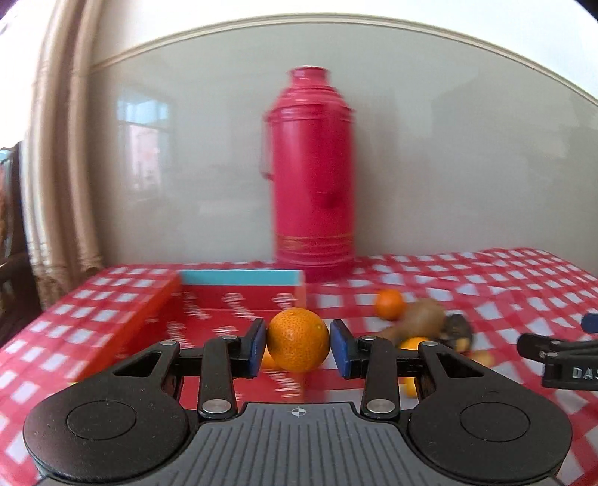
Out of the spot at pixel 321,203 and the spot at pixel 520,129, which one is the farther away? spot at pixel 520,129
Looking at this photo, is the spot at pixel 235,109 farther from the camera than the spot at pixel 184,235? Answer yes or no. No
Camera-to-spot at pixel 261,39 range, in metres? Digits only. 0.455
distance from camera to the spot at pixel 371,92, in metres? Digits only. 0.489
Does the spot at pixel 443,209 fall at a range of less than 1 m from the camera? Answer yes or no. Yes
